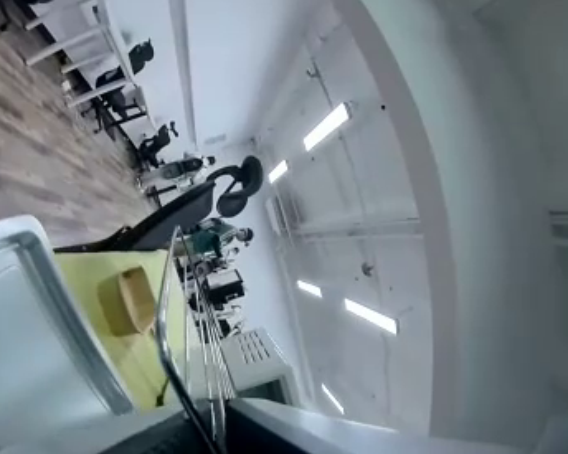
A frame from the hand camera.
Is it point <369, 180> or point <129, 248> that's farther from the camera?
=> point <369, 180>
Is it point <58, 273> or point <169, 89> that's farther from the camera?
=> point <169, 89>
Is it point <268, 76> or point <103, 197> that's farther from the camera?
=> point <268, 76>
